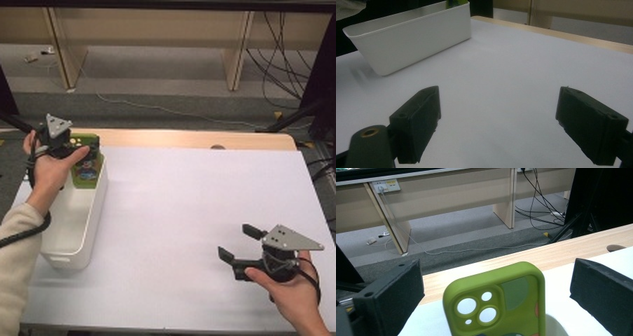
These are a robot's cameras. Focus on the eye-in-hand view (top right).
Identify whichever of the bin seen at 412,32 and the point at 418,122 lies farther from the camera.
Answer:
the bin seen at 412,32
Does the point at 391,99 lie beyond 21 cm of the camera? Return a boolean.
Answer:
true
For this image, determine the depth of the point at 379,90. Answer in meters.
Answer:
0.295 m
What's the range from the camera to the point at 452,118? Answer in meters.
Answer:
0.227 m
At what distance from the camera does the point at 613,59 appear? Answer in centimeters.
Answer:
29.5 cm
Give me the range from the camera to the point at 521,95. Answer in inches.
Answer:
9.9 in
